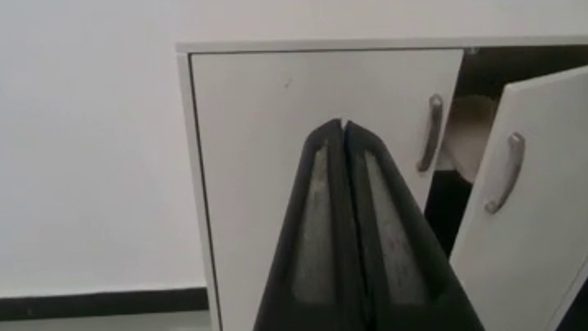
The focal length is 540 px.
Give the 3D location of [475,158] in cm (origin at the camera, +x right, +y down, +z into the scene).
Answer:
(18.8, -0.8, 55.3)

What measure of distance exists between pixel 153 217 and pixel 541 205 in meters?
0.549

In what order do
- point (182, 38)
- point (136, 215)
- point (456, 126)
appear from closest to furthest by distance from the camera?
point (182, 38)
point (456, 126)
point (136, 215)

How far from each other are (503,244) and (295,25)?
0.305 metres

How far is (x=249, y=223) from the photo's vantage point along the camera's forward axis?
491 mm

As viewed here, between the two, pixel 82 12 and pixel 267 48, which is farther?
pixel 82 12

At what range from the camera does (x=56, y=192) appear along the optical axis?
2.524ft

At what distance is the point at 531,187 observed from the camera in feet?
1.575

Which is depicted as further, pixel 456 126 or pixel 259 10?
pixel 456 126

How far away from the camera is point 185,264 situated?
0.901 meters

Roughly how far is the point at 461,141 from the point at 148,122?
15.48 inches

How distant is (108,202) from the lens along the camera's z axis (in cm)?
79.1

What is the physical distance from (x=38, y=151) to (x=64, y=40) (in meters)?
0.176

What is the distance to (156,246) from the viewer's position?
0.864 metres

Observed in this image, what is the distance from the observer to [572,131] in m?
0.451

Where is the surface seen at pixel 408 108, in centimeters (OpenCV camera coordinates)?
(9.3, -4.6, 43.4)

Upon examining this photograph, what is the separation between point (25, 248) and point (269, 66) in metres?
0.631

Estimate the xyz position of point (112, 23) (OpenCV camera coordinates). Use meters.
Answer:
(-0.207, -0.162, 0.615)

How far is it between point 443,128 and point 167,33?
0.345m

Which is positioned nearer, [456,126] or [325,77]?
[325,77]

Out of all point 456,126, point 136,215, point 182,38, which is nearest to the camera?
point 182,38

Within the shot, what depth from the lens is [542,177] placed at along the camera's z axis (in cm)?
47.7

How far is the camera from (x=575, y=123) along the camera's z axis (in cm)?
44.6
